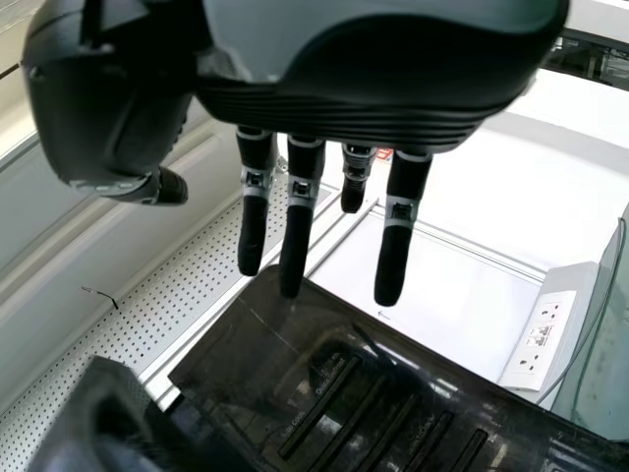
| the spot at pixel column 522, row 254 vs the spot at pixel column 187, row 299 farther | The spot at pixel column 187, row 299. |
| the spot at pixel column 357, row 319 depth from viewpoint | 210 millimetres. |
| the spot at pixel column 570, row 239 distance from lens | 672 millimetres. |
